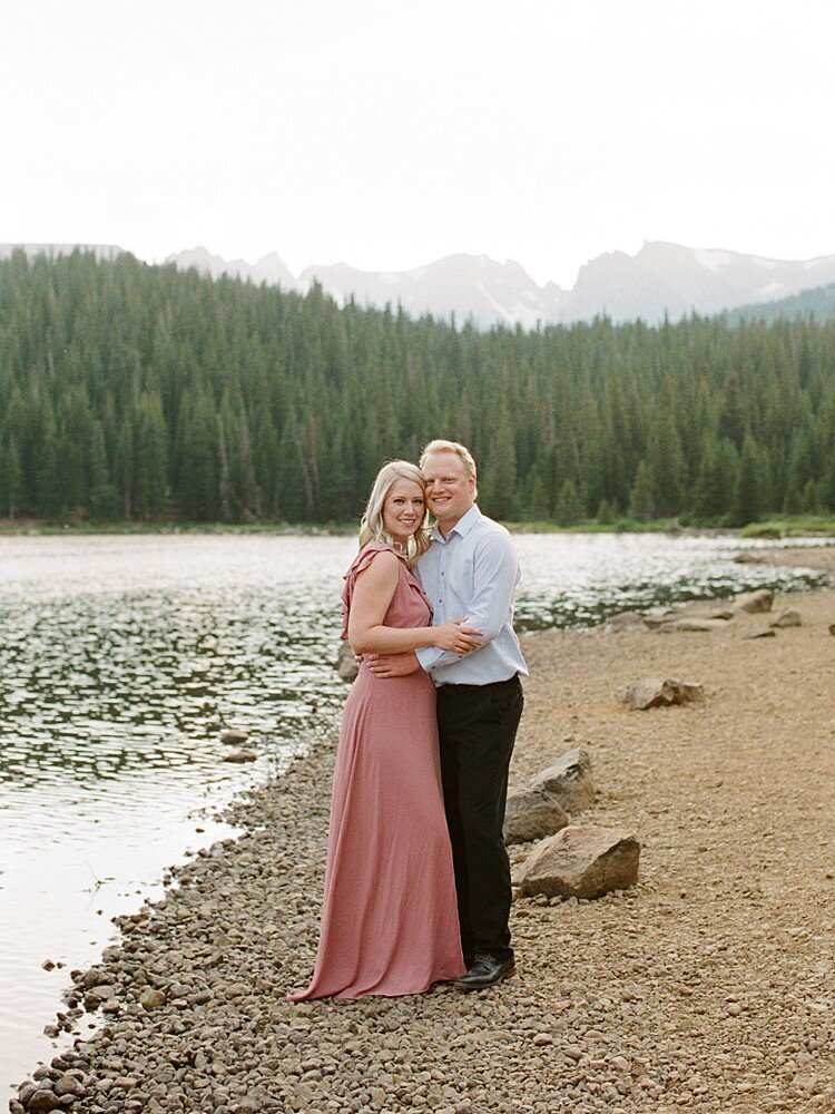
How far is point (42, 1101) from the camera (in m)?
6.234
